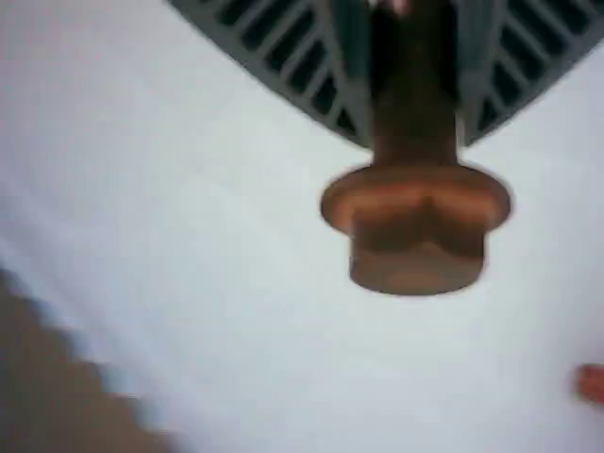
Operator: Compute the depth of the point at (28, 234) in camera coordinates.
A. 20 cm B. 11 cm
Robot: A
Operator: The point at (23, 224) — depth?
A. 42 cm B. 20 cm C. 10 cm
Robot: B
